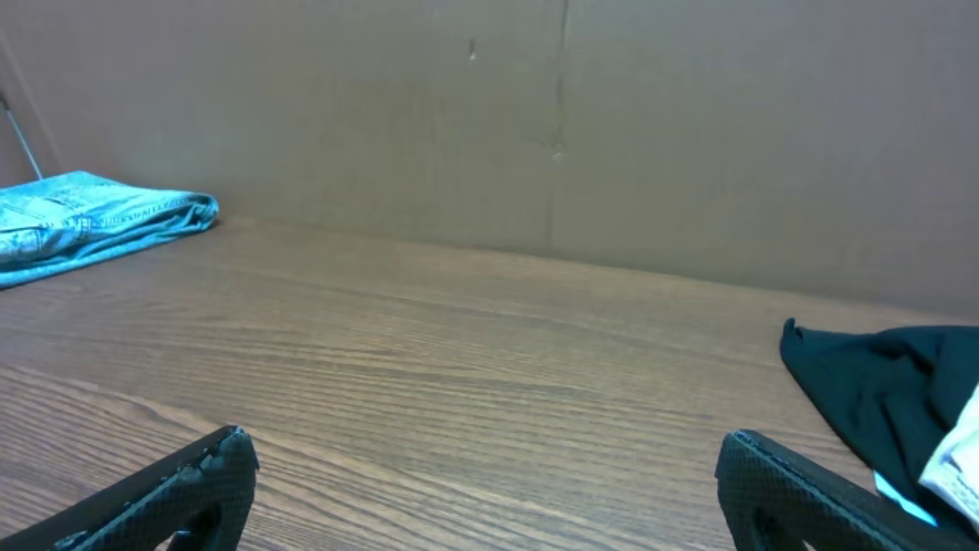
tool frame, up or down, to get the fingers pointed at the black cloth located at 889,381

down

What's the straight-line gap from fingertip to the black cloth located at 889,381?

17.5 inches

